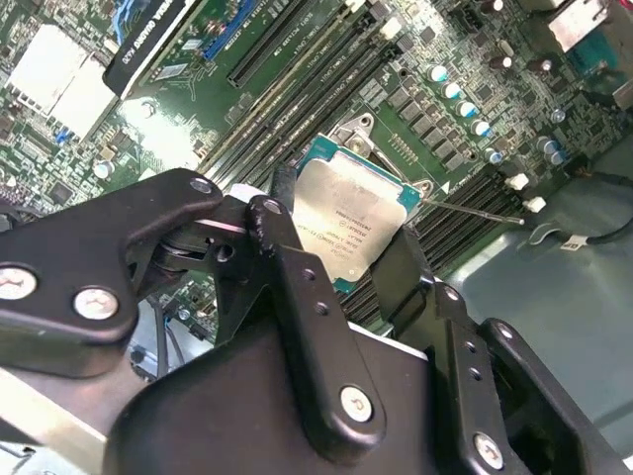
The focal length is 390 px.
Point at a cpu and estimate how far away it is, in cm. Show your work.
Location: (358, 203)
Opposite edges: (295, 182), (386, 245)
Size in the image = sqrt((386 - 295)**2 + (245 - 182)**2) = 111 px
Actual size ~ 4.2 cm
Distance = focal length * actual size / size in the image = 390 * 4.2 / 111 = 14.8 cm
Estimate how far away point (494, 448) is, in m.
0.068
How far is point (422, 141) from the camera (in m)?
0.235
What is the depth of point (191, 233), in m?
0.099
